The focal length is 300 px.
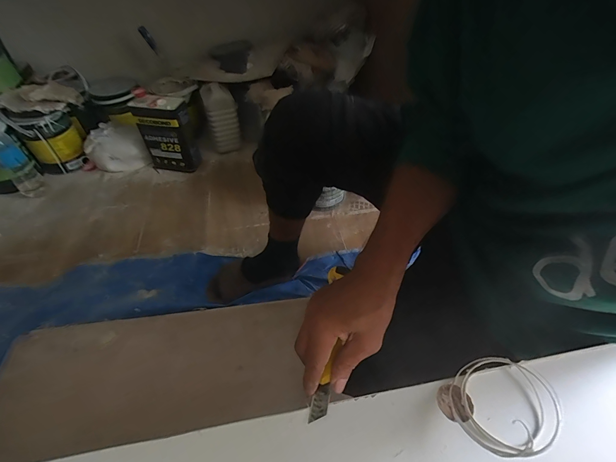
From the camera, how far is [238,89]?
105.5cm

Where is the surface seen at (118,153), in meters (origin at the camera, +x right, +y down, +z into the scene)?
(-0.643, -0.264, 1.028)

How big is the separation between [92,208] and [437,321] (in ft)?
3.35

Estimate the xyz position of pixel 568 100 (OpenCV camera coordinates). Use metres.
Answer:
(0.189, -0.095, 0.219)

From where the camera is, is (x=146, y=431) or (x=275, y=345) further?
(x=275, y=345)

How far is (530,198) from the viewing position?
0.913ft

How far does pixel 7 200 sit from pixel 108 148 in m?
0.35

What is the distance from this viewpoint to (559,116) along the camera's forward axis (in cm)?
22.3

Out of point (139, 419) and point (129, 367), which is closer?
point (139, 419)

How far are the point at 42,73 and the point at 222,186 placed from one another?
35.69 inches

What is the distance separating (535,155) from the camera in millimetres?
241

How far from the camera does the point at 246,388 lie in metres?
0.58

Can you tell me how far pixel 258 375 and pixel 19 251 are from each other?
778 millimetres

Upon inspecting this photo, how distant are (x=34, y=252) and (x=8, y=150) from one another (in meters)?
0.32

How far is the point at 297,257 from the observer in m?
0.83

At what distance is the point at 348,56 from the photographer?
114.0 centimetres

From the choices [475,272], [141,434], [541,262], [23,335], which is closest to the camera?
[541,262]

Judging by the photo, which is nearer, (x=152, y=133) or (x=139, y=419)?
(x=139, y=419)

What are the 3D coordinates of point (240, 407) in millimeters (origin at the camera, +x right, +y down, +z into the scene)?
(-124, 326, 558)

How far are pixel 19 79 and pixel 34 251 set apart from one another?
563mm

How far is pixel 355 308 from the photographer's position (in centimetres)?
30.7

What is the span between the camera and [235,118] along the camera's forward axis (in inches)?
44.17

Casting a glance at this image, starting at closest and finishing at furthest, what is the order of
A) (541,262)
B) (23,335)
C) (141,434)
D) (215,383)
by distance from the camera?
(541,262) → (141,434) → (215,383) → (23,335)
